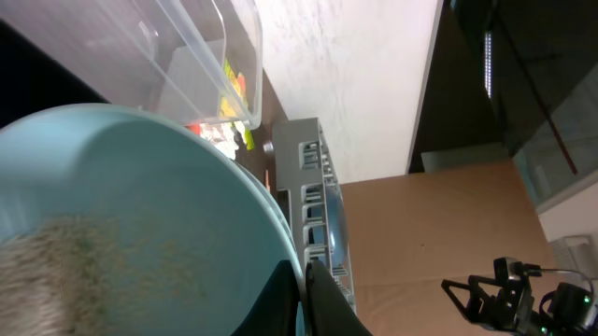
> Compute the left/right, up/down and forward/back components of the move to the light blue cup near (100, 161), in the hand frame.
7.8 centimetres to the left, 2.2 centimetres up, 3.7 centimetres forward
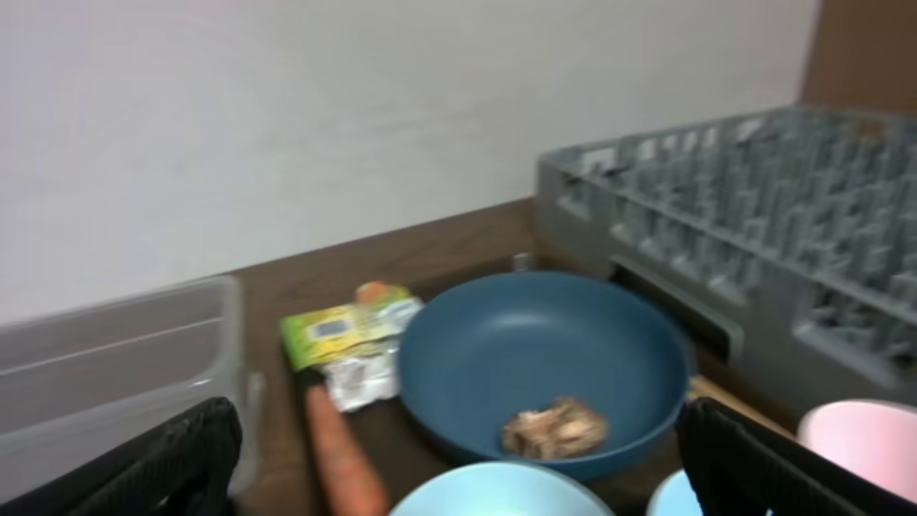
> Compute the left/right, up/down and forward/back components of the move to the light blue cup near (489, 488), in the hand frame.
1.5 centimetres to the right, 14.1 centimetres down, 9.3 centimetres forward
